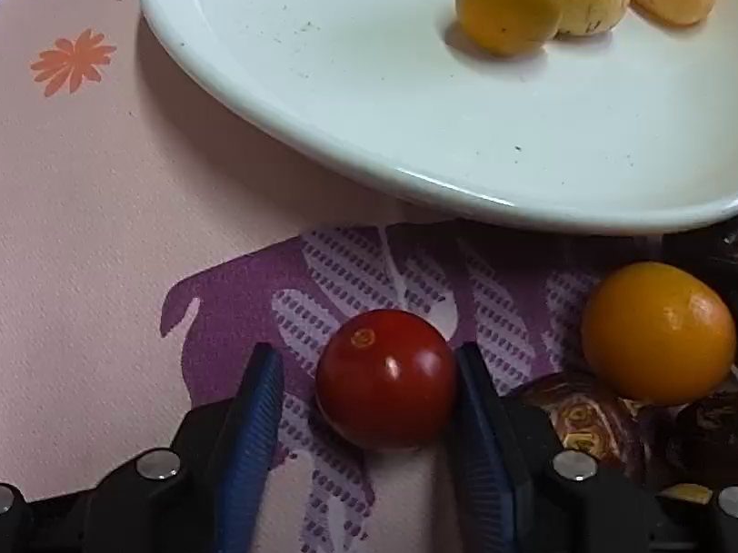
Estimate the distance between the camera and the big orange mandarin at (657, 332). (in metres) Leave out the unit.

0.111

Estimate the distance between the camera and the red cherry tomato at (384, 373). (in metres) Leave out the unit.

0.104

Estimate the distance between the camera and the white plate. (in metres) Leave out the unit.

0.183

How wide is the red cherry tomato at (384, 373), for grasping purposes in metres? Leave out the unit.

0.028

